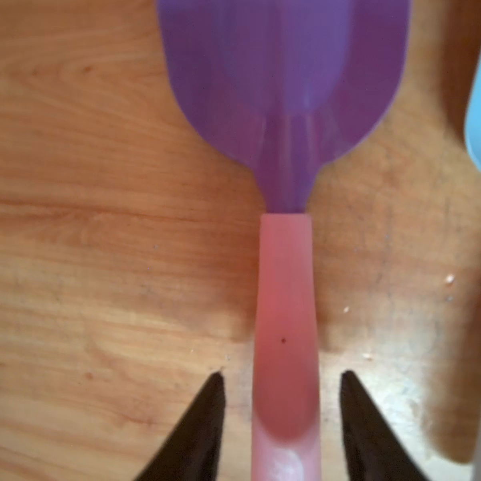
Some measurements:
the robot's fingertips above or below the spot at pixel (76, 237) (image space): below
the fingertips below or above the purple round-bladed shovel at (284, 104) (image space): below
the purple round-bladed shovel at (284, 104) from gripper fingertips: 0.090 m
